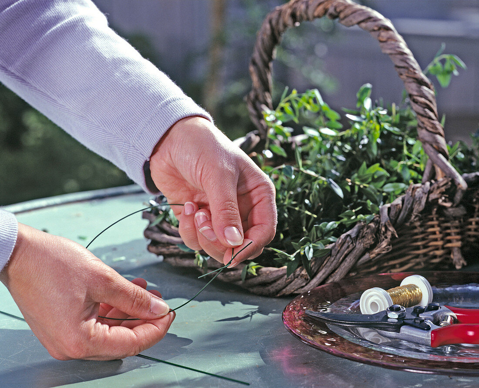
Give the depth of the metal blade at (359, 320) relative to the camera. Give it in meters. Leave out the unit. 0.671
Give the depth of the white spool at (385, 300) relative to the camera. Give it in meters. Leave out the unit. 0.697
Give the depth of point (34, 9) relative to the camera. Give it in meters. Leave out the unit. 0.850
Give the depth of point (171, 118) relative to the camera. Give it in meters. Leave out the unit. 0.784
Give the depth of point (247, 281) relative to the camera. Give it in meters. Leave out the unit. 0.801
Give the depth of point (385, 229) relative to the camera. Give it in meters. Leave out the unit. 0.797
